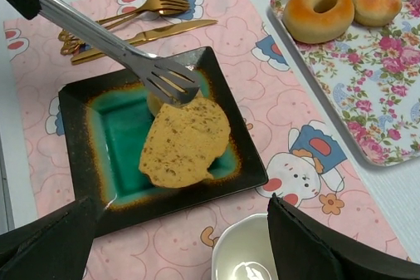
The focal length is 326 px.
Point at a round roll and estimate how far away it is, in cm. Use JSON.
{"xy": [376, 2], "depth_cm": 42.8}
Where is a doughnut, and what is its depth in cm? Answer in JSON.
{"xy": [318, 14], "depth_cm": 42.3}
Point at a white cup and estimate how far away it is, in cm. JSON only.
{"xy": [253, 276], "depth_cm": 32.4}
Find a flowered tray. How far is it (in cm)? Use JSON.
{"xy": [394, 89], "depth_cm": 41.4}
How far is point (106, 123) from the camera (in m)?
0.402
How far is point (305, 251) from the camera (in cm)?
10.3
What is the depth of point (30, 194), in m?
0.379
